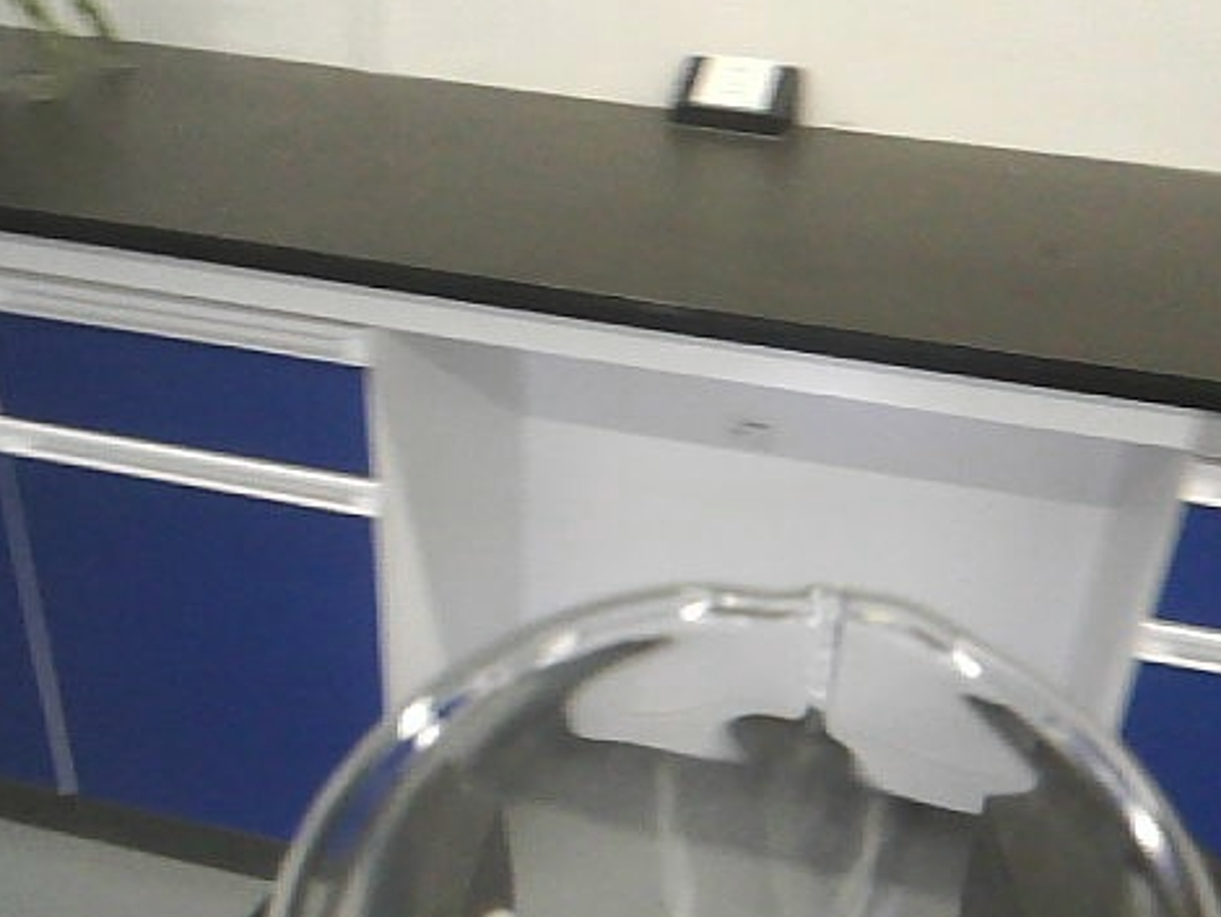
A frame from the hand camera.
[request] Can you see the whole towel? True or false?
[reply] false
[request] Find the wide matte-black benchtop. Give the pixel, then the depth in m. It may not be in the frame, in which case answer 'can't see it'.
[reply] (952, 232), 1.23 m
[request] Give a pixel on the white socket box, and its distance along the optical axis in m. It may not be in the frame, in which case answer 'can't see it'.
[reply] (739, 92), 1.57 m
